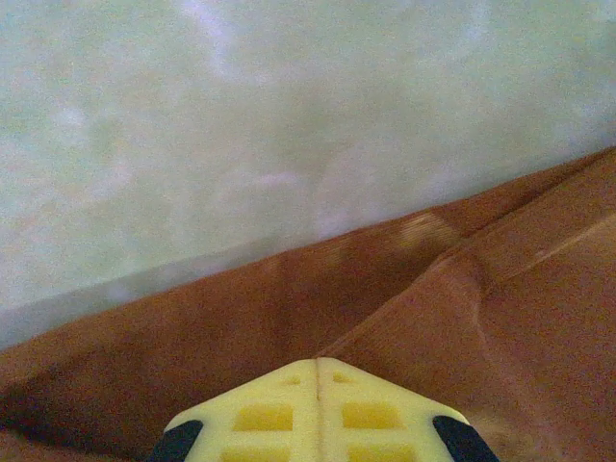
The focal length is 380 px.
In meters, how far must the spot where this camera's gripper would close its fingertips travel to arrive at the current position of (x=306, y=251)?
0.047

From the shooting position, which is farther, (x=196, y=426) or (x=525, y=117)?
(x=525, y=117)

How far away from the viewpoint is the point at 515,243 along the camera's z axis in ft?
0.413

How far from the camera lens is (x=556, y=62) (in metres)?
0.119

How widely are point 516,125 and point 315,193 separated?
0.230 ft

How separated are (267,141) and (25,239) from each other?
9.4 centimetres

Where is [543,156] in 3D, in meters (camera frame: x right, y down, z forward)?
(0.078, -0.025, 0.124)

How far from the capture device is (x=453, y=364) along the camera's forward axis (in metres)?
0.125

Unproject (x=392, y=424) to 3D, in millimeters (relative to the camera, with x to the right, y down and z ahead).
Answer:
(15, 36, 69)

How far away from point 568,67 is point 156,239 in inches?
5.86

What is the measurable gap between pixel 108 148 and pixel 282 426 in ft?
0.353

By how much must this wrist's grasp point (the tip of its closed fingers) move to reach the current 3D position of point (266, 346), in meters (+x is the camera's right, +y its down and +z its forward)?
(-0.018, 0.004, 0.040)

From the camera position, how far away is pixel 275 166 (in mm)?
127

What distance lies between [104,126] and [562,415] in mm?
184

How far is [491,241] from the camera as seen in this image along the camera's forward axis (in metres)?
0.127

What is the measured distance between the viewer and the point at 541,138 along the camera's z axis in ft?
0.404

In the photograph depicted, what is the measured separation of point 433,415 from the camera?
0.063 m

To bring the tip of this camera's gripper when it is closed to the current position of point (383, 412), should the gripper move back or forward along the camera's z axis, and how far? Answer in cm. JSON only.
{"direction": "back", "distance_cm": 2.2}

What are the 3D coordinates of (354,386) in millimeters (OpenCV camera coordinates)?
(9, 31, 75)

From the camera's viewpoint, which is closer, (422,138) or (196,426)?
(196,426)

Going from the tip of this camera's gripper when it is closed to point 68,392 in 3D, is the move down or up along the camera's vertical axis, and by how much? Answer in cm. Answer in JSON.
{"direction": "down", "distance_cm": 2.3}

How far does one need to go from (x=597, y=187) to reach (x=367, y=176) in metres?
0.074

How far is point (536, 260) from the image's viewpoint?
127 millimetres

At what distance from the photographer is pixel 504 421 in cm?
12.4

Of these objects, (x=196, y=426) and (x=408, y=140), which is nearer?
(x=196, y=426)
